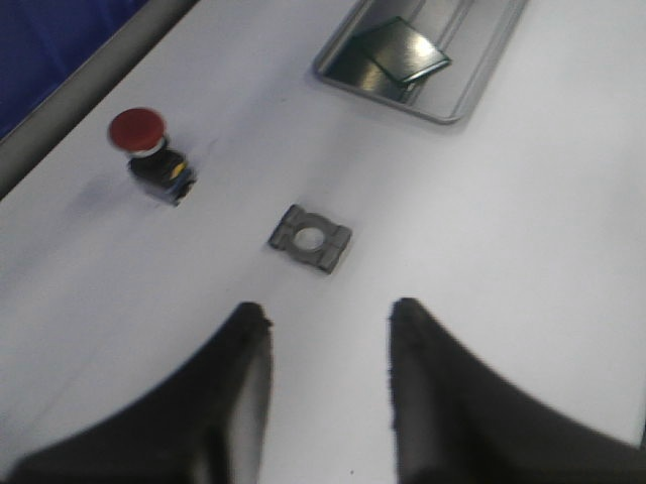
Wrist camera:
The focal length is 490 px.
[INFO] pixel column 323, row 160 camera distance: 41.6 cm
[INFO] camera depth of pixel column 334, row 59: 47.2 cm
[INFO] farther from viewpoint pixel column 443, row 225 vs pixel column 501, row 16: pixel column 501, row 16
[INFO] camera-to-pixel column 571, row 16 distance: 49.4 cm
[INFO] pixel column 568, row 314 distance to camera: 34.1 cm
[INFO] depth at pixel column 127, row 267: 37.1 cm
